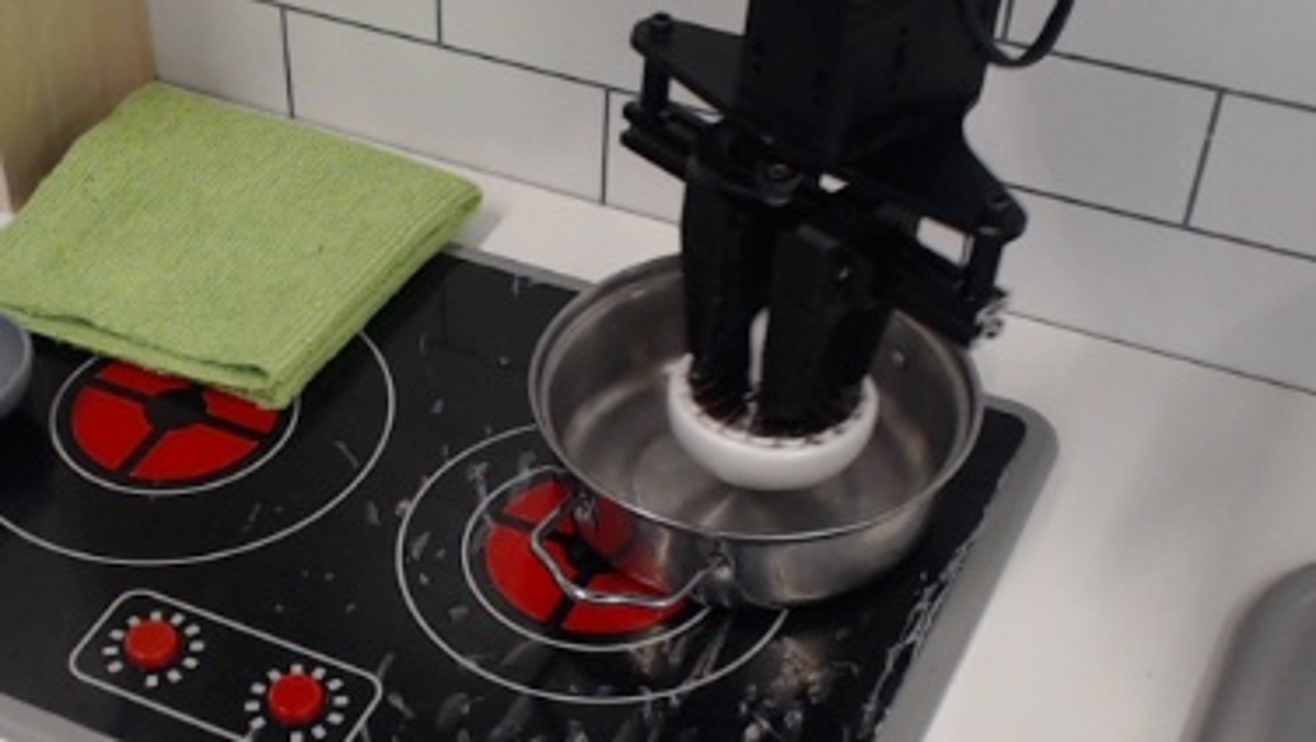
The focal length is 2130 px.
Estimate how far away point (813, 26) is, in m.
0.404
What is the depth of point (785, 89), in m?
0.417
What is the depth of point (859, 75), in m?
0.406
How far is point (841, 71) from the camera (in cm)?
40.4
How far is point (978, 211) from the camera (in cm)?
40.2
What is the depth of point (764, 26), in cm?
41.4
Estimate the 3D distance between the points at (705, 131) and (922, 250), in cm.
6.0
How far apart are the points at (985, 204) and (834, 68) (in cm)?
3.9
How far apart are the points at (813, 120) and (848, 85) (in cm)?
1.1
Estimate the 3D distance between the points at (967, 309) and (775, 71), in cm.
6.0
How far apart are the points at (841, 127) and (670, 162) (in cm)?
5.9
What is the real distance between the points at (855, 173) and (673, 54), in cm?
5.6
